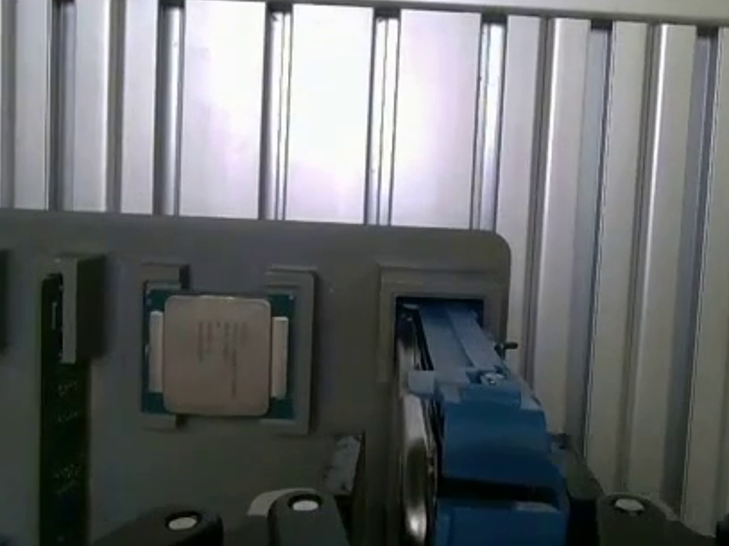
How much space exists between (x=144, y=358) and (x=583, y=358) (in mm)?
160

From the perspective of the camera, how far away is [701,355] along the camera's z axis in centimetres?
26.4

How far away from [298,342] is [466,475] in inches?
5.56

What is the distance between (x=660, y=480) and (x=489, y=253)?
0.111m

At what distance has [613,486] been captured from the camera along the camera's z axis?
0.268 meters

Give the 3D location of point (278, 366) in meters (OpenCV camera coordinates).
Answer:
(-0.029, 0.032, 0.246)

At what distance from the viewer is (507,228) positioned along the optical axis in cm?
26.0

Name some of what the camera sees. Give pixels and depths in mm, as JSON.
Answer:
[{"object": "green memory stick", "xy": [56, 421], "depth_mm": 245}]

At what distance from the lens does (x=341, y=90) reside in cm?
25.5

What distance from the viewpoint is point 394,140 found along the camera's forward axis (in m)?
0.258

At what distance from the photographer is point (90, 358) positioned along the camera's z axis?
257 mm

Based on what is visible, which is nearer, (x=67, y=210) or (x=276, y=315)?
(x=276, y=315)

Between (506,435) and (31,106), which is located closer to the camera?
(506,435)

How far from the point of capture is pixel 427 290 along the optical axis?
24.3 centimetres

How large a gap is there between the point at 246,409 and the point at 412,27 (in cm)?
14.8

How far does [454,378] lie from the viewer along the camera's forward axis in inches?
5.21

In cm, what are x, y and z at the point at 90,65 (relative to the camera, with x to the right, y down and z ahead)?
(-9.9, -7.5, 25.7)

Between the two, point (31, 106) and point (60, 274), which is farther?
point (31, 106)
